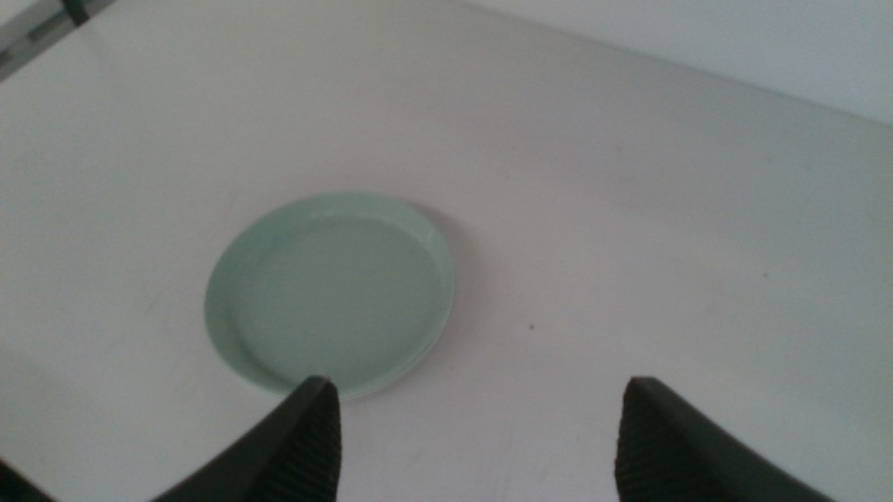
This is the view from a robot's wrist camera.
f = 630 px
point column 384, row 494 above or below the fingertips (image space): Below.
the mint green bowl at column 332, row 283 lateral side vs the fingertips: Left.
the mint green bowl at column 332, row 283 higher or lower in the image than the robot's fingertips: Higher.
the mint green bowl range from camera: 20 in.
